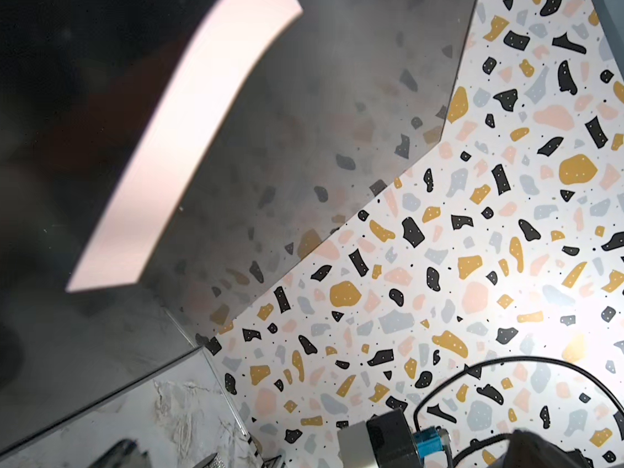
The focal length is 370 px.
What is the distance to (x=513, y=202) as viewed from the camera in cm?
66.7

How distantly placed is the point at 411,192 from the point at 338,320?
0.28 meters

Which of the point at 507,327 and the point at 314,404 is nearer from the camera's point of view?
the point at 507,327

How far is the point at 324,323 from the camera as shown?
2.519 feet

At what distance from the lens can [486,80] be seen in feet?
2.16

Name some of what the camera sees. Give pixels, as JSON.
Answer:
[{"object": "sticky note", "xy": [185, 128]}]

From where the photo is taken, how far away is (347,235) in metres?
0.74

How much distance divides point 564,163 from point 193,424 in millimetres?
779

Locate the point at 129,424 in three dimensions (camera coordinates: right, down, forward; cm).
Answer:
(-25.8, 25.5, 53.8)

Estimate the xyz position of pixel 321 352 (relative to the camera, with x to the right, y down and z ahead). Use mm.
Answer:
(23, 235, 774)

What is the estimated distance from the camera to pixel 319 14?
0.296 ft

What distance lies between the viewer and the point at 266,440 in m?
0.82

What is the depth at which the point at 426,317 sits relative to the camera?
718 mm

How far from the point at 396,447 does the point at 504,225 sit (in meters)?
0.57

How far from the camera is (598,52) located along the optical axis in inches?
24.34

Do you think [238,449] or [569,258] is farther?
[238,449]

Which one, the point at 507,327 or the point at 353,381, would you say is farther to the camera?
the point at 353,381

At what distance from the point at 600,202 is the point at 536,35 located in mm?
297
